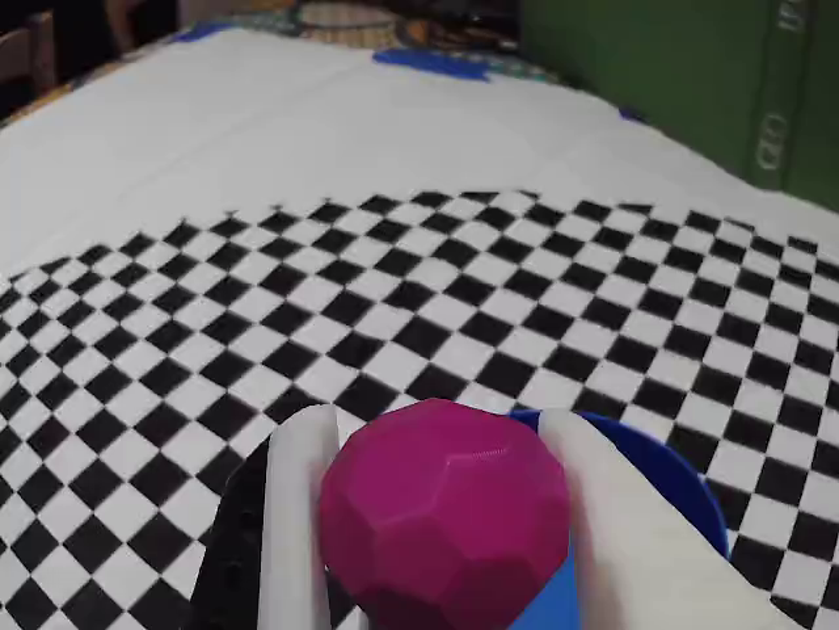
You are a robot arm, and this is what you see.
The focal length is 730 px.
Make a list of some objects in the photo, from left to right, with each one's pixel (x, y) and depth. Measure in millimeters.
black and white checkered mat: [138, 374], 280 mm
blue tape: [201, 30], 686 mm
blue tape: [428, 61], 573 mm
blue bowl: [662, 466], 213 mm
green box: [751, 87], 391 mm

